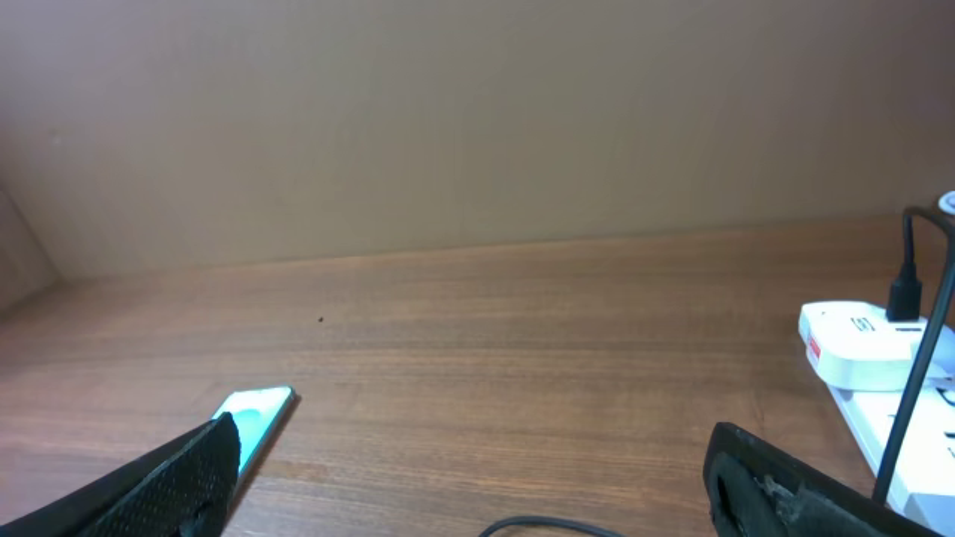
You're trying to reach the phone near (260, 407). Move left or right? -> left
Along the approach axis only, how far from the fingertips to the phone near (260, 407) in inches? -> 10.2 inches
